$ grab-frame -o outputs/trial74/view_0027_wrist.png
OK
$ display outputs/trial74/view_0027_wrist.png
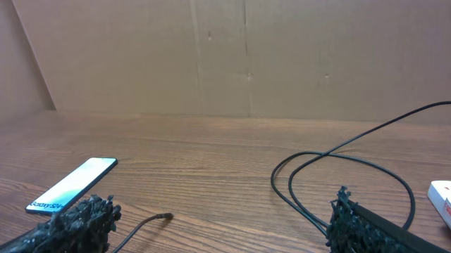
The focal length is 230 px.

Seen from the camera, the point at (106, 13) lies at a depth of 27 in.
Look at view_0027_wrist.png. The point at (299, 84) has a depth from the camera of 23 in.
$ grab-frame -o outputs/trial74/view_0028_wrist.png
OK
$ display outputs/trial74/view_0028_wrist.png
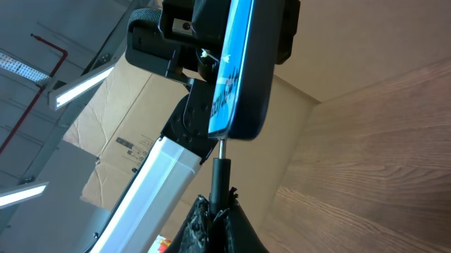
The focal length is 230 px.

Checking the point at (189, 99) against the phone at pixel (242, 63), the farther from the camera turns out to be the point at (189, 99).
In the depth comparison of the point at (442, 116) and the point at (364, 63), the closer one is the point at (442, 116).
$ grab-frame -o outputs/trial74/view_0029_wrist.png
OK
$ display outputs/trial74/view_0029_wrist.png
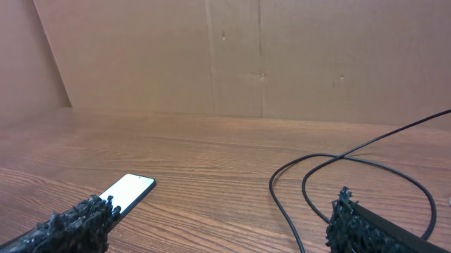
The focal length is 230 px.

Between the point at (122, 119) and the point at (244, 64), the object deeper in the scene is the point at (122, 119).
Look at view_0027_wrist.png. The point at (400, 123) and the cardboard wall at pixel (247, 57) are 16 in apart.
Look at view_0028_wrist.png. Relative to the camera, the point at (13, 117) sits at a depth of 116 in.
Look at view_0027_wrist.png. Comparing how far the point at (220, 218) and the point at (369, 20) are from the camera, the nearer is the point at (220, 218).
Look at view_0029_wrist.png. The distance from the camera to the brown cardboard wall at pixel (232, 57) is 25 in.
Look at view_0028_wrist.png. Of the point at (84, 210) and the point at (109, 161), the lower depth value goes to the point at (109, 161).
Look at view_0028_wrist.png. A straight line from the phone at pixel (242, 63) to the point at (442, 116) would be 22 in long.
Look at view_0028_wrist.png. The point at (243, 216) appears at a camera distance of 3 in.
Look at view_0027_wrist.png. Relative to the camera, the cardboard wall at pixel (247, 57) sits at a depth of 24 in.
